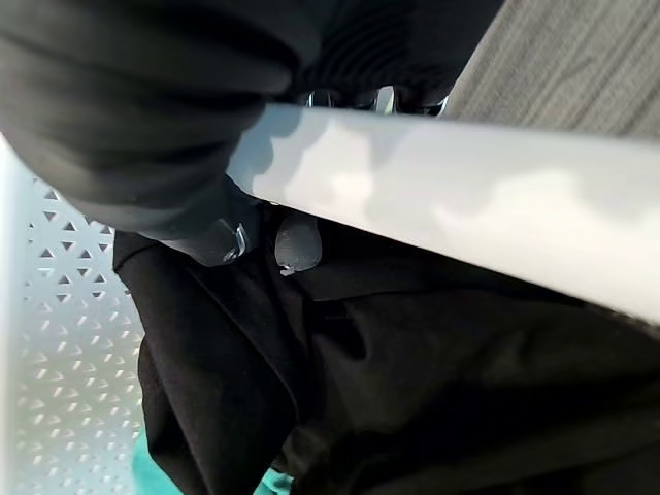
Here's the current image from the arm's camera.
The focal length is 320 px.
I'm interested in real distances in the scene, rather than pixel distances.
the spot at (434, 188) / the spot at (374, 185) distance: 0.5 in
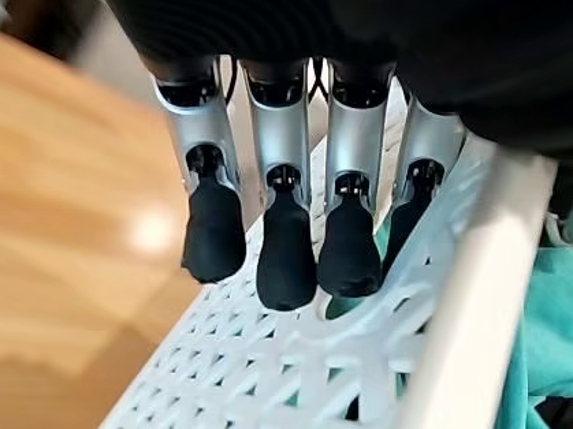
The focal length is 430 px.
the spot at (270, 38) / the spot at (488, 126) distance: 1.7 in
